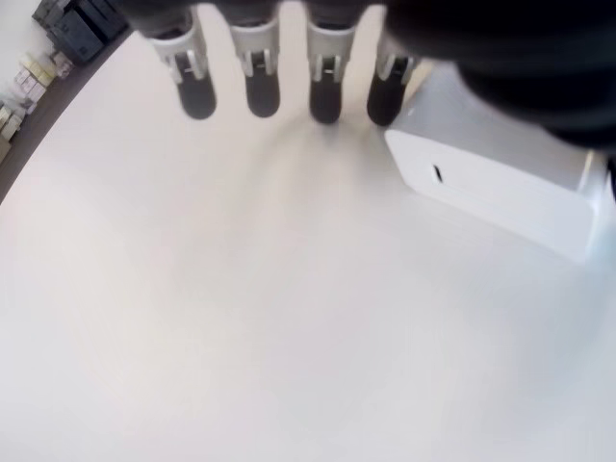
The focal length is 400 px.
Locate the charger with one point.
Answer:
(501, 183)

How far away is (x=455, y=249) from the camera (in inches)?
5.83

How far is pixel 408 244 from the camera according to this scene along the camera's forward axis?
15.8 cm
